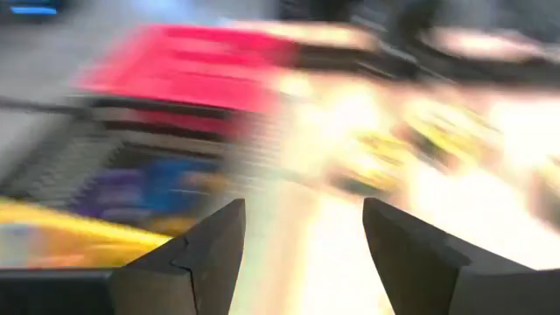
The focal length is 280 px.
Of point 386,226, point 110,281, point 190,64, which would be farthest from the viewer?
point 190,64

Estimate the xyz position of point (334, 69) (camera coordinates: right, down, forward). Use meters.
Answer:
(0.105, -0.180, 0.562)

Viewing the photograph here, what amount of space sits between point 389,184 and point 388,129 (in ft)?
0.41

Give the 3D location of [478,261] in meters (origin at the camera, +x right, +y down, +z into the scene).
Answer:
(0.042, 0.022, 0.060)

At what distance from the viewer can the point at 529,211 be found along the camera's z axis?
35.4 centimetres

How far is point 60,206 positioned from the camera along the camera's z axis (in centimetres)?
22.1

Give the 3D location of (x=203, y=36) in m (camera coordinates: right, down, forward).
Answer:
(-0.082, -0.130, 0.296)

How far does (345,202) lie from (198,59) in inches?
9.90

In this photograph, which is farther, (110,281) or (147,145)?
(147,145)

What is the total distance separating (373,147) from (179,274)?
0.38 m

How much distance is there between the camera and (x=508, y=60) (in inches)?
20.77

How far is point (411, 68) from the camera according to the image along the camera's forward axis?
1.724ft

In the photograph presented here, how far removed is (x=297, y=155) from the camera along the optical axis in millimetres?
430

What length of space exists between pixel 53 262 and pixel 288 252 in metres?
0.23

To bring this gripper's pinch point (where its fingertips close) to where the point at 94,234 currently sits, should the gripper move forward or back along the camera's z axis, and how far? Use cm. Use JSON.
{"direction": "forward", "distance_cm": 4.1}

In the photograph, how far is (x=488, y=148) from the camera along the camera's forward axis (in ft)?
1.38

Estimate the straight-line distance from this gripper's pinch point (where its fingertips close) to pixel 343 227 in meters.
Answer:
0.26

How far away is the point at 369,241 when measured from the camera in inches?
3.95

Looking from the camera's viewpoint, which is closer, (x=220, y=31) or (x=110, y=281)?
(x=110, y=281)

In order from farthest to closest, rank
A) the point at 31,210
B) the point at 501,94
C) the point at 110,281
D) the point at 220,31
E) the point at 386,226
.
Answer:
the point at 501,94
the point at 220,31
the point at 31,210
the point at 386,226
the point at 110,281

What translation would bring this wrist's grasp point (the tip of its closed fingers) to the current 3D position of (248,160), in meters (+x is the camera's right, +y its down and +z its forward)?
(-0.040, -0.019, 0.145)

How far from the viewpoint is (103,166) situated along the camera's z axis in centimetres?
25.4

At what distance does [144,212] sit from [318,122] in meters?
0.31

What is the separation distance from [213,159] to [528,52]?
0.64m

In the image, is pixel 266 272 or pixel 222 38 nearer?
pixel 222 38

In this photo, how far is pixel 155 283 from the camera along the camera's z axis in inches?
1.72

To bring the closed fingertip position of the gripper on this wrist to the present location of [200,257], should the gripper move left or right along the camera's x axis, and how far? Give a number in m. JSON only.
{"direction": "left", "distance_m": 0.028}
